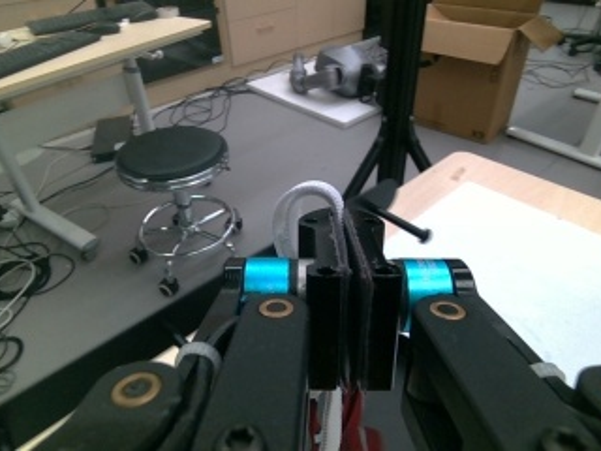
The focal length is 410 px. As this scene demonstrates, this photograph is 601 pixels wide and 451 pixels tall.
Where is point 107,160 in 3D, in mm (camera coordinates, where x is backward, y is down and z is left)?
(-2012, -322, 955)

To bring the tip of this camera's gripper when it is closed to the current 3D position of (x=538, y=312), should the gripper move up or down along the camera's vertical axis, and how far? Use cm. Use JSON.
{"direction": "down", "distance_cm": 7.9}

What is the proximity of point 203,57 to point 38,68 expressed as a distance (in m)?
1.618

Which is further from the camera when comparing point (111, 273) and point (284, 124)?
point (284, 124)

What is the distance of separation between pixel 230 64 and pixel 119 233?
5.204ft

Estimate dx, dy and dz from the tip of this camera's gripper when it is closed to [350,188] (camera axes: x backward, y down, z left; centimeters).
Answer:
(-143.7, -14.6, -17.9)

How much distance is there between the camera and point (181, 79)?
2.497 metres

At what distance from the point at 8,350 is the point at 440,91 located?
2.014 meters

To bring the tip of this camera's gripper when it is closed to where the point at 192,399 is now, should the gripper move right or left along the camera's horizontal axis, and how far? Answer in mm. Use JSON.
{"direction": "left", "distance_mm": 24}

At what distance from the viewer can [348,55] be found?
89.44 inches

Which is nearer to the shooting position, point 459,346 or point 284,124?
point 459,346

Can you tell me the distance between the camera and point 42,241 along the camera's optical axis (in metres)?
1.539

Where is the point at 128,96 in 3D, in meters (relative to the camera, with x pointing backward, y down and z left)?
(-1.765, -0.560, 0.748)

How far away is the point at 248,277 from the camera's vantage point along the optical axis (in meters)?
0.087

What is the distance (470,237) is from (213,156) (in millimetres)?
815

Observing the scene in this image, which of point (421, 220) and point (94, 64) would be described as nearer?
point (421, 220)

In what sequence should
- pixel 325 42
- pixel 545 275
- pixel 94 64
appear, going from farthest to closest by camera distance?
pixel 325 42 → pixel 94 64 → pixel 545 275

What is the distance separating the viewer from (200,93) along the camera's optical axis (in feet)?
8.631

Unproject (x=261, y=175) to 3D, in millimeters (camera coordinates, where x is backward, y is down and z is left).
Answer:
(-1845, -225, 174)

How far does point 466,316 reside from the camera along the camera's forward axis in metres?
0.069

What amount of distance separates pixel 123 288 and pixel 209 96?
162.8 centimetres

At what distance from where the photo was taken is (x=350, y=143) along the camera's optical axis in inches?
80.97

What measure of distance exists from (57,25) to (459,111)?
1718 millimetres

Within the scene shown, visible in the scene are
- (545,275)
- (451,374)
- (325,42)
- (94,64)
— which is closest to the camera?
(451,374)

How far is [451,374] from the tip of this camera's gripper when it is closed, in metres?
0.059

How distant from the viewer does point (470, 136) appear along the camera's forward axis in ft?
6.599

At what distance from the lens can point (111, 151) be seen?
200.0 centimetres
